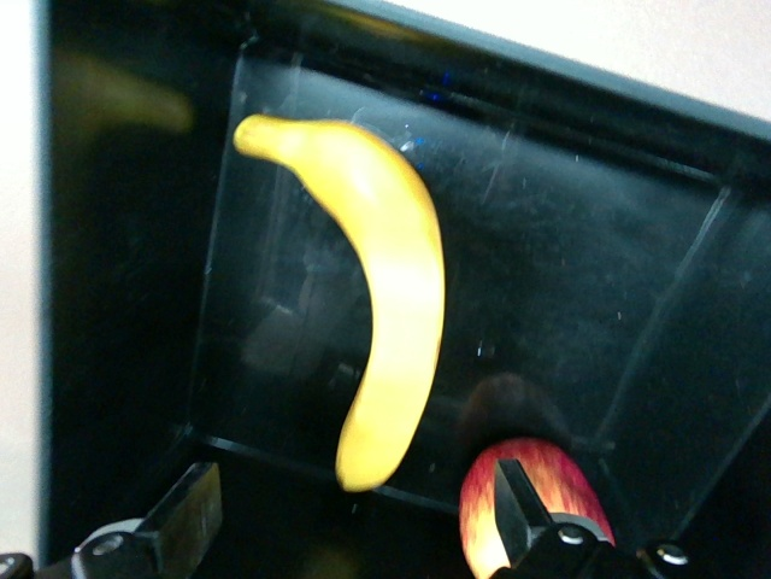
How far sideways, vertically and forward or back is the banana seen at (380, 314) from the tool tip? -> Go 6 millimetres right, 51 millimetres up and 38 millimetres forward.
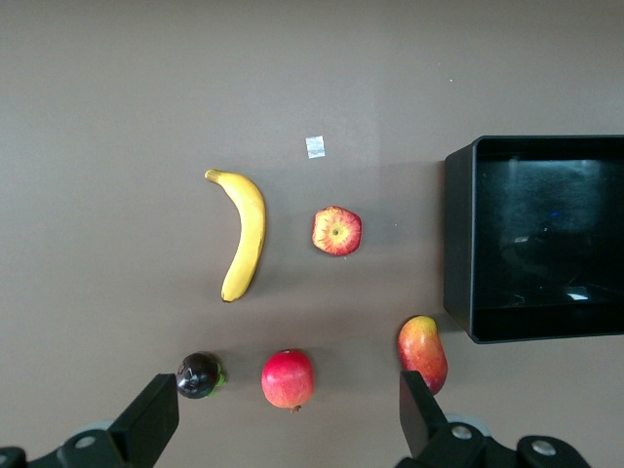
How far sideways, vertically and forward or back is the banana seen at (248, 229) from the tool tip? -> Go 82 millimetres left, 43 millimetres up and 362 millimetres forward.
